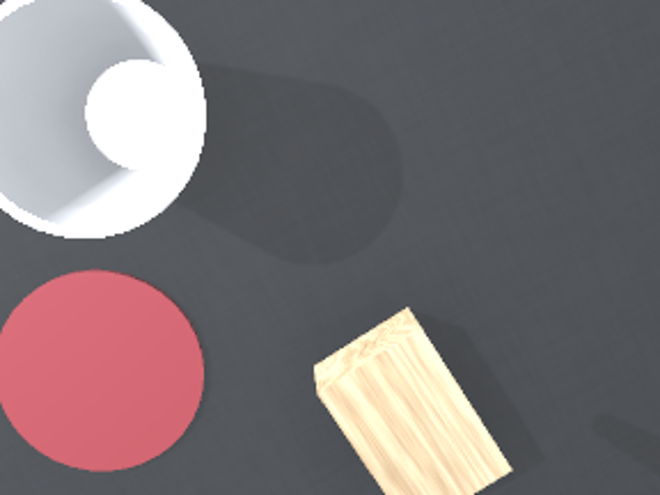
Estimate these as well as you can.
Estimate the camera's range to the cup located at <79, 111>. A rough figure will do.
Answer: 0.30 m
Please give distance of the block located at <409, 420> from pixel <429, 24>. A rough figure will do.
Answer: 0.15 m
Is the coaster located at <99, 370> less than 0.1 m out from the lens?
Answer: Nope
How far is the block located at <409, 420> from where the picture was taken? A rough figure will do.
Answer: 0.31 m
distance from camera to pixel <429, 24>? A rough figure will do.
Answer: 0.32 m
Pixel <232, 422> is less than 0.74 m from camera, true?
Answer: Yep
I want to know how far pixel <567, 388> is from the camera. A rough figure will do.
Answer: 0.34 m
